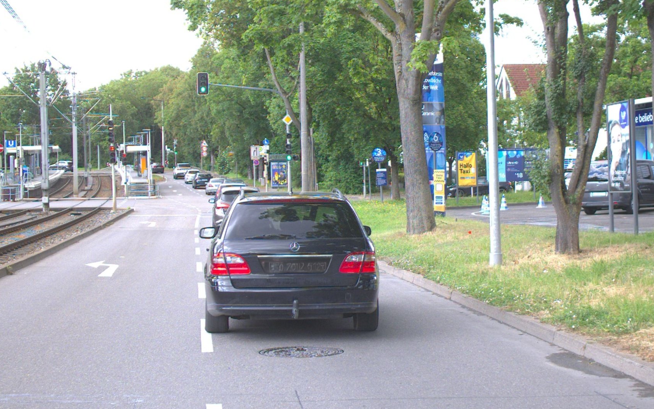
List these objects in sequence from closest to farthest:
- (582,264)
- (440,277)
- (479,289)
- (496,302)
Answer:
(496,302) < (479,289) < (582,264) < (440,277)

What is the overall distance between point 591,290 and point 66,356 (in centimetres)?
649

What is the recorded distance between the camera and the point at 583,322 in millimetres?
13033

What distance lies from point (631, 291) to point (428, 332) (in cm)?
239

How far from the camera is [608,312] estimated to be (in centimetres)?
1294

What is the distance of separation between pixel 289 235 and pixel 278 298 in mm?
732

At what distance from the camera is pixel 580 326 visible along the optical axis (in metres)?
12.6

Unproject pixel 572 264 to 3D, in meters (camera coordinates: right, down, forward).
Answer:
(3.54, 0.86, 19.03)

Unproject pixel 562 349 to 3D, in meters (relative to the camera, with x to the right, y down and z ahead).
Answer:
(2.24, 1.37, 12.56)

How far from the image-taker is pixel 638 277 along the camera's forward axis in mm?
14782

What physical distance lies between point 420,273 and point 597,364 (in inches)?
401

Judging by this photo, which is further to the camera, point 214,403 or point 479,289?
point 479,289

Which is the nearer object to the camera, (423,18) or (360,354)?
(360,354)

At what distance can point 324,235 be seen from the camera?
1242 centimetres

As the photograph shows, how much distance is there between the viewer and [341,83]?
5799cm

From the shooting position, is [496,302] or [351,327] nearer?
[351,327]

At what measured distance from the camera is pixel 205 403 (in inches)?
373

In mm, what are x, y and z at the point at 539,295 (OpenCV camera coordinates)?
(2485, 1048, 15410)

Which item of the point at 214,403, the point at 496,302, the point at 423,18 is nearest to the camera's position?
the point at 214,403

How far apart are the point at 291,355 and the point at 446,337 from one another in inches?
84.6

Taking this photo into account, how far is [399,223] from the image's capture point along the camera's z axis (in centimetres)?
3603

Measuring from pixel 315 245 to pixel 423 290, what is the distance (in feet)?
24.2

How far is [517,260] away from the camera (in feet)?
68.4
